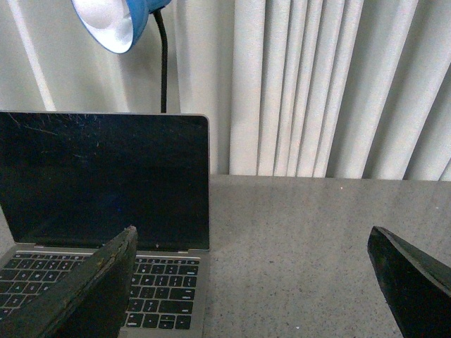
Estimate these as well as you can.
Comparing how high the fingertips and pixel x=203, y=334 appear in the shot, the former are higher.
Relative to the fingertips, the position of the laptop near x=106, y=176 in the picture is higher.
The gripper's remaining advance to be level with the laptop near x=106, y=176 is 25 centimetres.
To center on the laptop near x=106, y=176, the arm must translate left.
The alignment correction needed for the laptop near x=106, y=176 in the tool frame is 17 centimetres left and 12 centimetres down.
